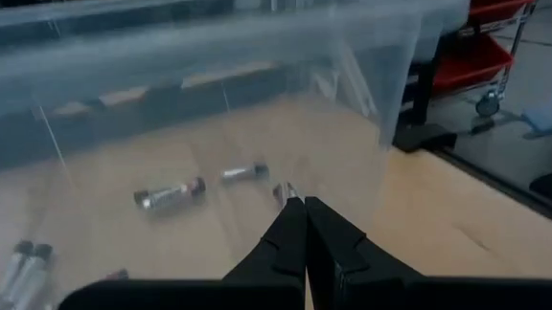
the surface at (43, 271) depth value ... 20 centimetres
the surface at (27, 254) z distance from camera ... 21 centimetres
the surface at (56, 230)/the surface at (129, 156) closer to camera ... the surface at (56, 230)
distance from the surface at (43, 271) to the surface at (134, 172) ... 11 centimetres
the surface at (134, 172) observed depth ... 29 centimetres
